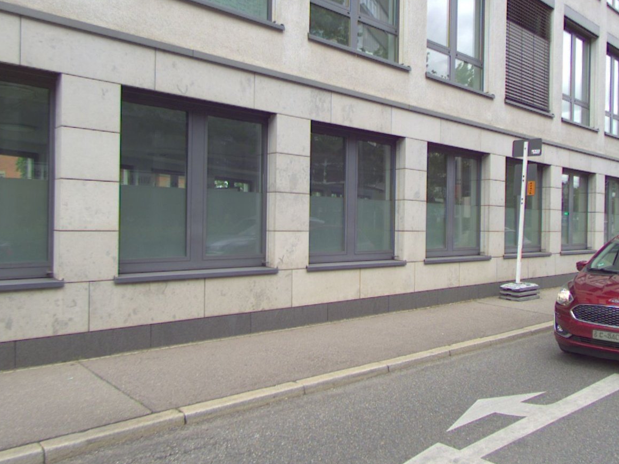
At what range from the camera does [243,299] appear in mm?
6615

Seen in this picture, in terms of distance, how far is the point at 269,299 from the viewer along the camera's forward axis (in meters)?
6.90

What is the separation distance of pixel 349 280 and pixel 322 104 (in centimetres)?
251

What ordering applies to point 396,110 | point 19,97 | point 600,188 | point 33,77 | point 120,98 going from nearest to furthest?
point 33,77
point 120,98
point 19,97
point 396,110
point 600,188

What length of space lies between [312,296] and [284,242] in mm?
888

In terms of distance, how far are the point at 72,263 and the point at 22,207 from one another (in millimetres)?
704

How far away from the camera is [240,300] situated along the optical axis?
660 cm

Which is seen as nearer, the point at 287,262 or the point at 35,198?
the point at 35,198

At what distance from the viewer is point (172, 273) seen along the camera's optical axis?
233 inches

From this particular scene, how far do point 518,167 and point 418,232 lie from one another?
3.09 meters

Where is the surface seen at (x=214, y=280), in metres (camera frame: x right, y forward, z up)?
(-1.15, 6.35, -0.56)

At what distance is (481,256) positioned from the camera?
10264mm

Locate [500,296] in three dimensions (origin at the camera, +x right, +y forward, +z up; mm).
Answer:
(3754, 10475, -1208)

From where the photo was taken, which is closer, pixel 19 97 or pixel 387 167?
pixel 19 97

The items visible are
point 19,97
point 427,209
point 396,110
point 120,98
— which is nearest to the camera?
point 120,98

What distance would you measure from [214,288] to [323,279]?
5.92 feet

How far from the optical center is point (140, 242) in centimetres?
592

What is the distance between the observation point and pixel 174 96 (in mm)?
6092

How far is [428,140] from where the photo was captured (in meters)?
9.07

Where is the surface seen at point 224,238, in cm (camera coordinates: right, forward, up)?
(-108, 667, -8)

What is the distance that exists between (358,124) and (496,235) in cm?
439

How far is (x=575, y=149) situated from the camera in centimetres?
1304
